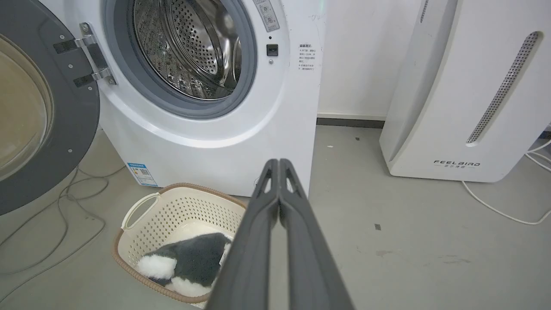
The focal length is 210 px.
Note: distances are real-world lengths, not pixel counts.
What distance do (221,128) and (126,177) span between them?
57.7 centimetres

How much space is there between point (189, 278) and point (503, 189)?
1.021 meters

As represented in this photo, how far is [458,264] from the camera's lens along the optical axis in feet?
1.747

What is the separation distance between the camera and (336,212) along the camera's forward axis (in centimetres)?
68.3

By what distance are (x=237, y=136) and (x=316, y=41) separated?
297 millimetres

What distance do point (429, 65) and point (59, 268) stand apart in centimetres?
117.0

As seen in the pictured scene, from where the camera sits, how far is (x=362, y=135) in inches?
39.17

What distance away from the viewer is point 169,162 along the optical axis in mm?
656

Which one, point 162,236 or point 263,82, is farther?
point 162,236

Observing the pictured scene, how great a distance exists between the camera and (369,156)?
0.881 metres

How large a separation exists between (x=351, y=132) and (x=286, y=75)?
26.83 inches

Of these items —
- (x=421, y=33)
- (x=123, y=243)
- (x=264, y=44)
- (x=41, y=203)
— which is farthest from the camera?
(x=41, y=203)

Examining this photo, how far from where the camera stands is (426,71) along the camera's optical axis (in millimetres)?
553

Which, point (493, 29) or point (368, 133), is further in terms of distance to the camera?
point (368, 133)

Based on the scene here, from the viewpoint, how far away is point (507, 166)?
64.3cm

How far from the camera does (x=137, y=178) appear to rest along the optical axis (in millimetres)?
746

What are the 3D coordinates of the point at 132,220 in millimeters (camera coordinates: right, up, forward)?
(-493, -237, 725)

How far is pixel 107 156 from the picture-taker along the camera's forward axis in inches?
38.14

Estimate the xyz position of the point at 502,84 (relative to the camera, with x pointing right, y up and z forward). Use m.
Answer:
(0.560, 0.166, 0.489)

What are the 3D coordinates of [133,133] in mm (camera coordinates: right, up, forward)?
(-404, 54, 601)

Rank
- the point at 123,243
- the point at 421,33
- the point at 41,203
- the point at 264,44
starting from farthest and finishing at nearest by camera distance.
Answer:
the point at 41,203 > the point at 421,33 > the point at 123,243 > the point at 264,44

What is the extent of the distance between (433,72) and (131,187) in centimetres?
106.1

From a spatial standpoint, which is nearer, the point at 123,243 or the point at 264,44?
the point at 264,44
